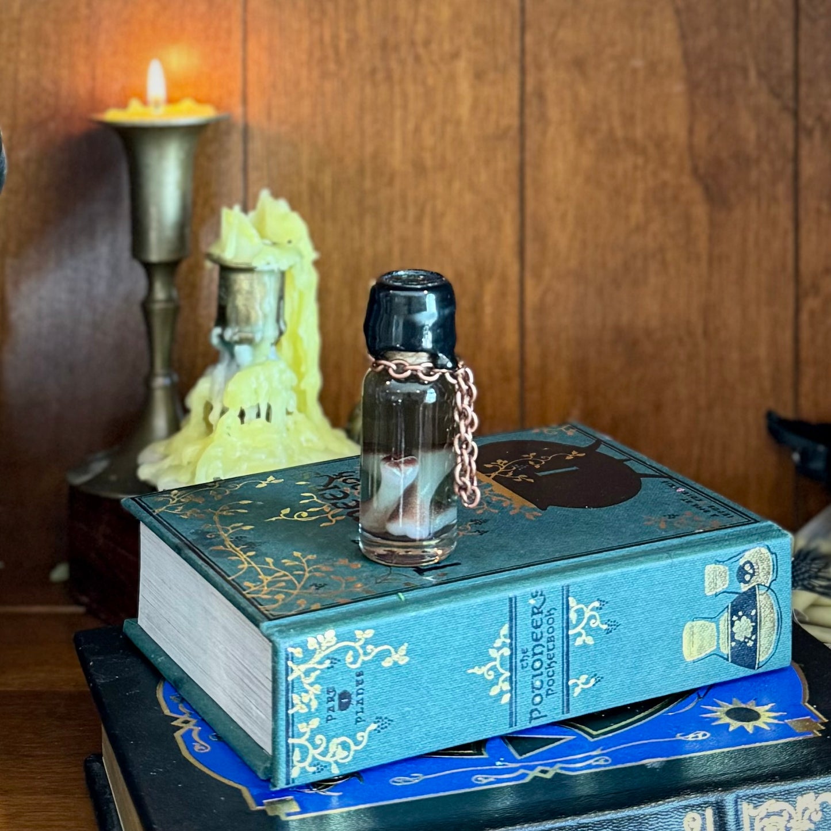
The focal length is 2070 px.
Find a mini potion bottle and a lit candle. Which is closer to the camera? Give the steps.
Mini potion bottle: at (410, 420), depth ~ 57.1 cm
Lit candle: at (159, 104), depth ~ 76.7 cm
Comparison: 57.1 < 76.7
Answer: mini potion bottle
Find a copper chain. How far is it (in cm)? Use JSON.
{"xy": [459, 418], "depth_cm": 57.8}
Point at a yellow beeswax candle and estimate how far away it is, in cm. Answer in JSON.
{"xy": [259, 373], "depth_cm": 70.3}
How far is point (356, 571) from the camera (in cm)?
57.2
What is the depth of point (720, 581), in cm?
59.5
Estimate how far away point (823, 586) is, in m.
0.715
